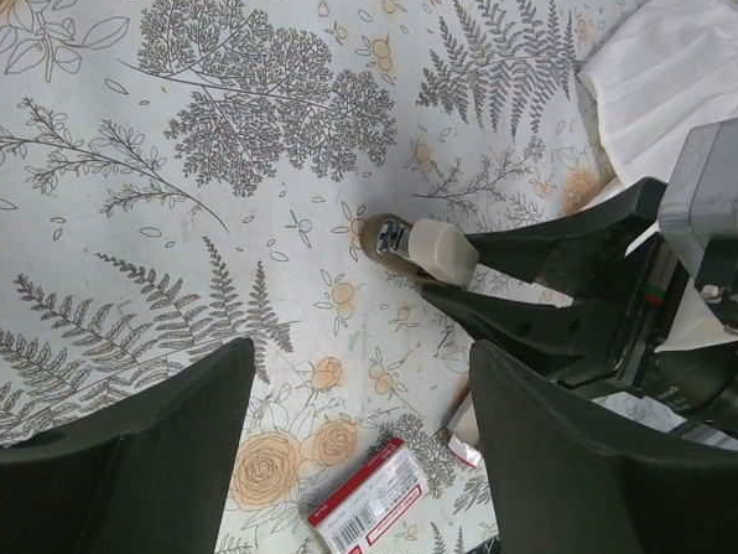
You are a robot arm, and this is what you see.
[INFO] viewer distance to the staple box seen at (370, 501) (cm): 26
[INFO] straight-line distance point (334, 327) to the staple box seen at (370, 501) (cm): 10
[INFO] camera-to-point (225, 547) distance (cm): 23
[INFO] point (462, 450) rearward offset from point (334, 327) (cm): 5
[INFO] point (52, 52) distance to camera (cm): 18
[INFO] depth reading for point (732, 63) (cm): 36
